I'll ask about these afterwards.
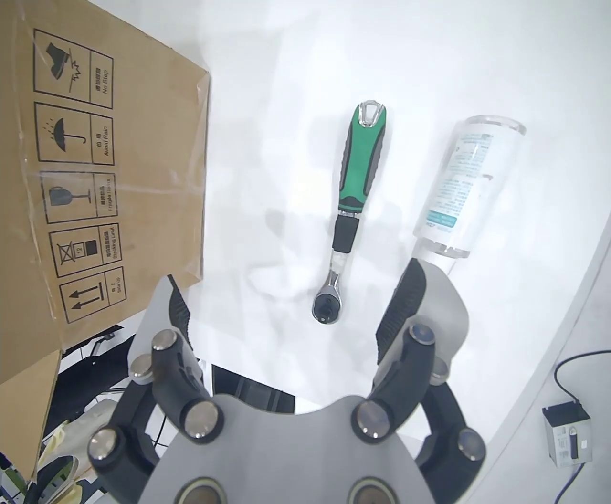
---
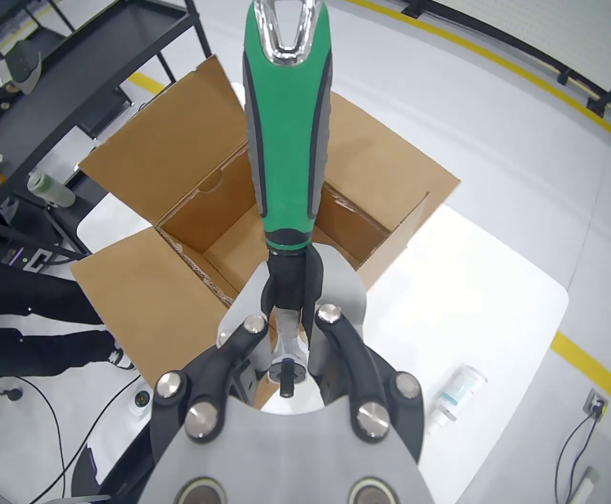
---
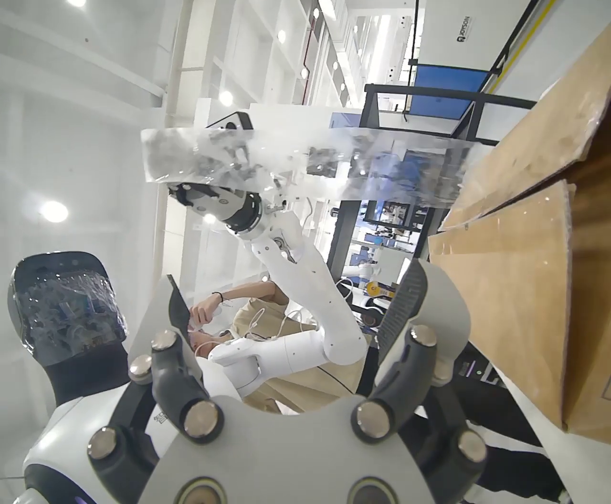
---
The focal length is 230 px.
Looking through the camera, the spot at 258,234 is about 36.4 cm away.
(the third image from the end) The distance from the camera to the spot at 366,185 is 19.4 cm.
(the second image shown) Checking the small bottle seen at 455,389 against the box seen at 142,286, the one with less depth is the box.
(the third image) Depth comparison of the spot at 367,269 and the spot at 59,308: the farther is the spot at 367,269.
